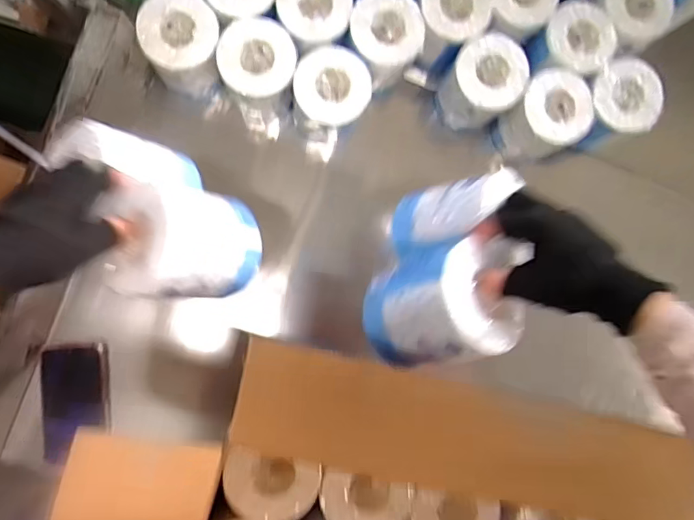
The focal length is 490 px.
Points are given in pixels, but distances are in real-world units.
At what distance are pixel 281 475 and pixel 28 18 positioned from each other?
2.065 feet

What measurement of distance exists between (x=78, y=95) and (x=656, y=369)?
23.57 inches

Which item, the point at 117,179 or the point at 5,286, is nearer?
the point at 5,286

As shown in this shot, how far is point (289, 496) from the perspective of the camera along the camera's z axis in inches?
19.20

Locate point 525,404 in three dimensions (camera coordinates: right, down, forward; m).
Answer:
(0.174, 0.141, 0.478)

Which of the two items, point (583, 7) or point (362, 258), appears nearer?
point (583, 7)

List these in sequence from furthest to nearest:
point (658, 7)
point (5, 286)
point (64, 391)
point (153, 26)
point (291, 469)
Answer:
point (64, 391)
point (658, 7)
point (153, 26)
point (291, 469)
point (5, 286)

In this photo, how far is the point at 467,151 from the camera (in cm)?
78.5

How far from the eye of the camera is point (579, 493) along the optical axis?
1.478ft

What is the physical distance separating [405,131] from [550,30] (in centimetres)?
26.1

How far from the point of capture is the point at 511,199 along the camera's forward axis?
17.00 inches

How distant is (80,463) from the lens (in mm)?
341

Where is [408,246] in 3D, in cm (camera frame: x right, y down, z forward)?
(6.0, -1.3, 47.8)

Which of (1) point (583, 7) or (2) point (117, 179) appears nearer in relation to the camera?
(2) point (117, 179)

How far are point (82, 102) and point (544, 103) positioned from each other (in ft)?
1.812

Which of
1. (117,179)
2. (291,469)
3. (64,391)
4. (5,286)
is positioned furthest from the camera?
(64,391)

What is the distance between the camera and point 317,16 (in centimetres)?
61.1

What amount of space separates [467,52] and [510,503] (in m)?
0.526

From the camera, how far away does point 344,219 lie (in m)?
0.908

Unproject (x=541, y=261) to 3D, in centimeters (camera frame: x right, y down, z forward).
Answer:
(15.1, 0.1, 38.1)

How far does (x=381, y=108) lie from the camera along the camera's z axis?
0.819 m

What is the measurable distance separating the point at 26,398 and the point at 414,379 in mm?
524

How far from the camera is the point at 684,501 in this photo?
14.75 inches
